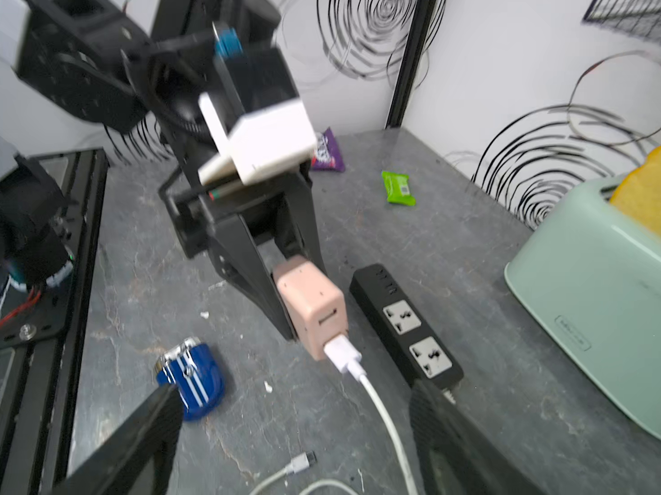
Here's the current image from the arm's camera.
| width across the black power strip located at column 421, row 355 | 5.8 centimetres |
| measured depth of the black power strip located at column 421, row 355 | 33.2 centimetres |
